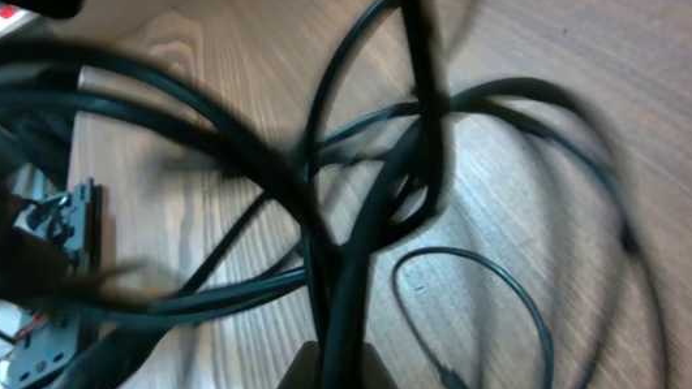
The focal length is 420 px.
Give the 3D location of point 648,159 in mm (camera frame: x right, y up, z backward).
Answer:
(209, 24, -293)

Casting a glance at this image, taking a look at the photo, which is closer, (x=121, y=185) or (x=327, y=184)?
(x=327, y=184)

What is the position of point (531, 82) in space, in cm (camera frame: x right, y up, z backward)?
(16.1, 9.7, -37.0)

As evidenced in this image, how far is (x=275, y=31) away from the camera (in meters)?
0.584

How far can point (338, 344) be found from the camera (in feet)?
0.269

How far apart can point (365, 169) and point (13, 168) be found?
9.031ft

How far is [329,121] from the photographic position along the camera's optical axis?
1.428 ft

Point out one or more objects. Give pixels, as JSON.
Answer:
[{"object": "black cable", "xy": [359, 262]}]

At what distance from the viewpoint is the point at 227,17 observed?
26.23 inches

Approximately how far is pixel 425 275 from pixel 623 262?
0.405 ft

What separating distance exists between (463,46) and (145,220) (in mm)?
379

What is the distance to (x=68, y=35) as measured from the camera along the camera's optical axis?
29.79 inches

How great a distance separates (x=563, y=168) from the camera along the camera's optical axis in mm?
312

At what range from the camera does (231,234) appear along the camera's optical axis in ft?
1.285

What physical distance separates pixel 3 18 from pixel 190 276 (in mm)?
1817

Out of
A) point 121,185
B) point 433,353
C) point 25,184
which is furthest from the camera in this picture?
point 25,184

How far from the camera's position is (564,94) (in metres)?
0.351

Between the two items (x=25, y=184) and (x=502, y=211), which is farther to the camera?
(x=25, y=184)
